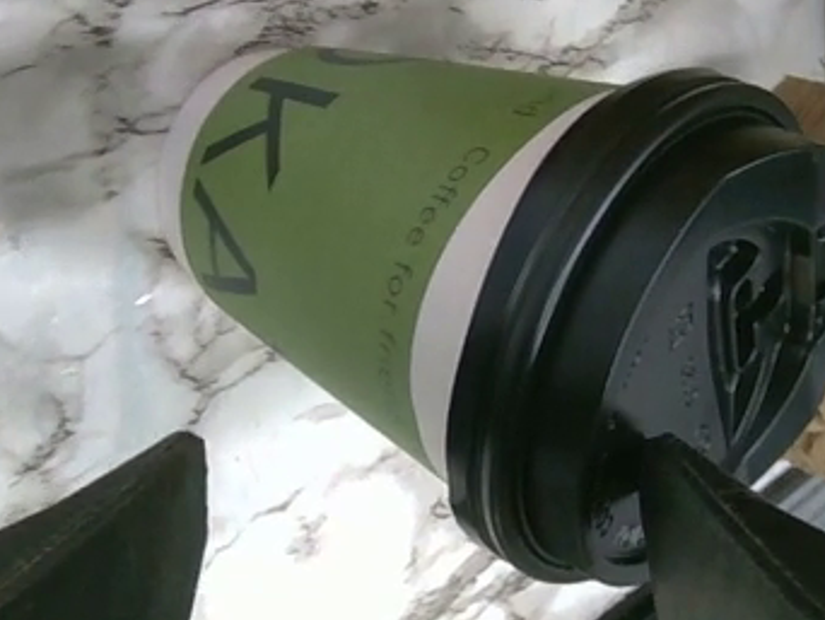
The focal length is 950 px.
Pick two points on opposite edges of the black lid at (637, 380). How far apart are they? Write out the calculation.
True size ≈ 8.1 cm
Endpoints: (559, 577), (755, 86)
Size in pixels = sqrt((755 - 559)^2 + (577 - 86)^2) = 529 px
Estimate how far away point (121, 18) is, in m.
0.186
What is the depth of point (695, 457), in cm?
13.0
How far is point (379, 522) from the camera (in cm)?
30.8
